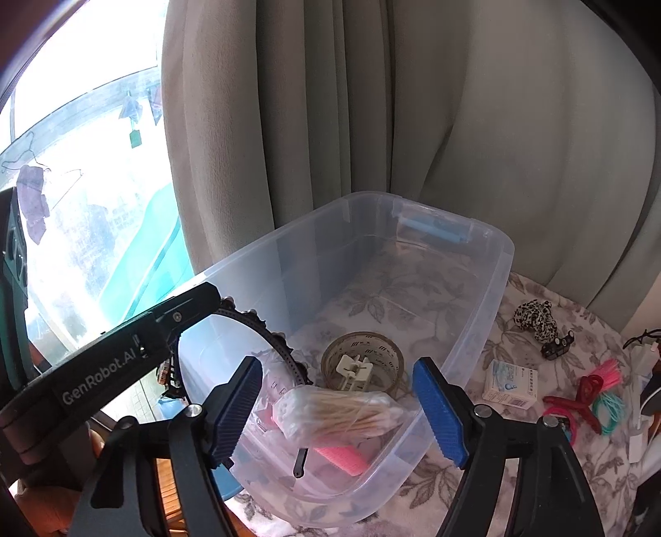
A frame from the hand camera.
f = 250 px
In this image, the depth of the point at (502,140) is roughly 27.5 centimetres.
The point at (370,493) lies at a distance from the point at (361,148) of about 47.7 centimetres.
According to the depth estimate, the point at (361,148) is 41.0 centimetres from the camera.
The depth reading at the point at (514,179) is 30.4 centimetres.
